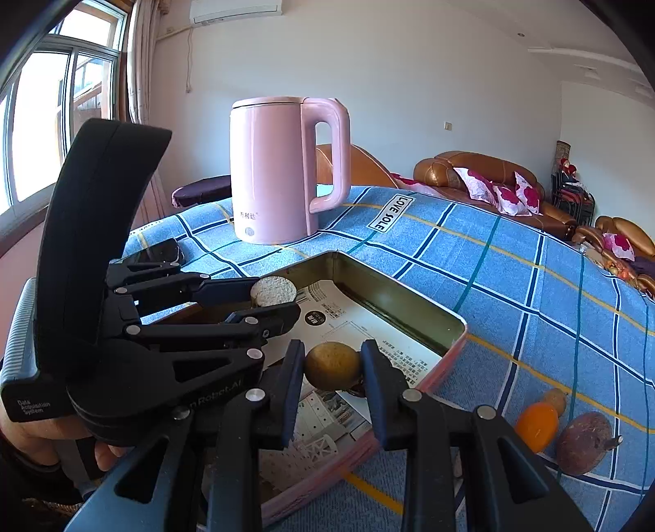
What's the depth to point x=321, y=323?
It's about 22.1 cm away.
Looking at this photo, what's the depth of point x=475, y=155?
The depth is 211.6 cm.
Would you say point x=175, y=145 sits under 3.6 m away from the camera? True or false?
true
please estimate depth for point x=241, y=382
I'd estimate 8.9 cm.
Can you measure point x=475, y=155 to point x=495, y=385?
I'd say 281.3 cm.
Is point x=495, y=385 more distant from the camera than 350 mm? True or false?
false
